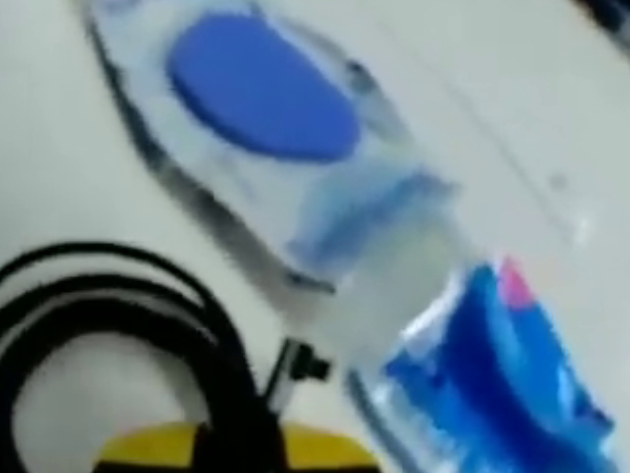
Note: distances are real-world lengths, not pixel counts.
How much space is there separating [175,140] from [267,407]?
10.6 cm

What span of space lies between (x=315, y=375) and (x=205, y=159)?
91 millimetres

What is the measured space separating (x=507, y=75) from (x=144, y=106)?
28.4 centimetres

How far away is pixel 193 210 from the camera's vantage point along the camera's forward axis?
159mm

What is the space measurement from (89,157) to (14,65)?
8.3cm

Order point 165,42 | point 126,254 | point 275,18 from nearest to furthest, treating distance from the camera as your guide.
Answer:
point 126,254 → point 165,42 → point 275,18

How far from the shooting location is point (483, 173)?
0.752 ft

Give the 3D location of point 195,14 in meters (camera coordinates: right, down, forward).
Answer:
(-0.062, -0.126, 0.205)

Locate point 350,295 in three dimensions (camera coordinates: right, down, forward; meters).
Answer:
(0.014, 0.023, 0.166)

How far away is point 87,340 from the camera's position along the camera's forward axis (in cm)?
12.3

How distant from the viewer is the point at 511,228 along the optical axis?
8.55 inches

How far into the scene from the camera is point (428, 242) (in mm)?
192

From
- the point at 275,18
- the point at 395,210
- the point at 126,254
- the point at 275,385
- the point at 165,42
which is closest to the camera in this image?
the point at 275,385

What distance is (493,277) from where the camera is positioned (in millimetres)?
141

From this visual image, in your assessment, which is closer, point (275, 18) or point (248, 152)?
point (248, 152)

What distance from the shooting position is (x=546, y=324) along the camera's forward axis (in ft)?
0.608

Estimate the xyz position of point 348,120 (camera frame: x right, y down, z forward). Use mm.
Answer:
(17, -54, 192)

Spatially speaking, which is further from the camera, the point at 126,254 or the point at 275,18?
the point at 275,18

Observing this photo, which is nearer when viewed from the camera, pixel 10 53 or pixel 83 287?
pixel 83 287

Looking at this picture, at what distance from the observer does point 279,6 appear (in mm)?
239

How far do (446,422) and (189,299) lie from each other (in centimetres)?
10.7

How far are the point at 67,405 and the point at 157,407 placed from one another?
0.031 metres

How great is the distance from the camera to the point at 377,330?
0.534ft
